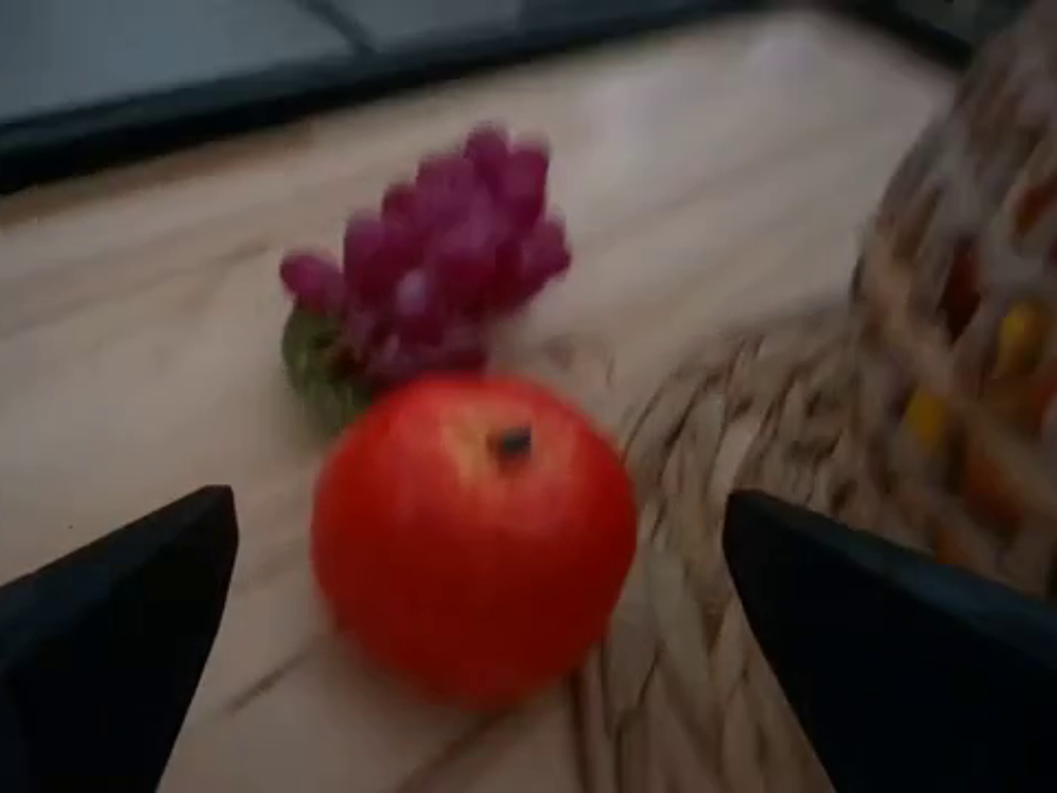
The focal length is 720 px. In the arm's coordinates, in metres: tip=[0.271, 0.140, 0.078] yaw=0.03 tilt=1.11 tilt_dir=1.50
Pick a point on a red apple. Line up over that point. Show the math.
Red apple: at (476, 507)
Going straight down, the gripper lands at: (431, 659)
Offset right in the image ~ 0.004 m
Offset up in the image ~ 0.020 m
Image right, in the arm's axes = (cos(yaw), sin(yaw)) = (cos(0.03), sin(0.03)) = (1.000, 0.030)
Image up, in the arm's axes = (-sin(yaw), cos(yaw)) = (-0.030, 1.000)
Move = offset right * image right + offset up * image up = 0.004 * (1.000, 0.030) + 0.020 * (-0.030, 1.000) = (0.003, 0.020) m
New position = tip + move = (0.271, 0.140) + (0.003, 0.020) = (0.274, 0.160) m
Distance to move = sqrt(0.003**2 + 0.020**2) = 0.02022 m
Already lined up (within 0.02 m)? 0.02022 >= 0.02, so no
